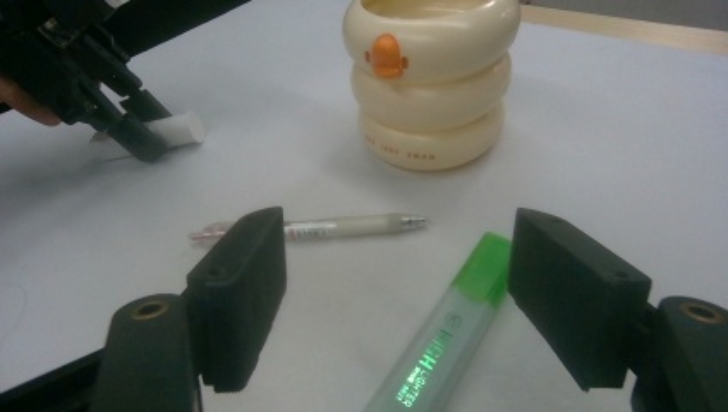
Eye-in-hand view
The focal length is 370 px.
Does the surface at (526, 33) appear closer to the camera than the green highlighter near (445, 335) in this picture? no
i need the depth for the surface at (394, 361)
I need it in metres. About 0.173 metres.
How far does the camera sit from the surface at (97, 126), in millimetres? Roughly 258 millimetres from the viewpoint.
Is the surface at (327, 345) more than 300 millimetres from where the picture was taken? no
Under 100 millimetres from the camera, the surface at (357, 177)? no
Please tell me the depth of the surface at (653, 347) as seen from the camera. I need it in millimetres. Approximately 64 millimetres.
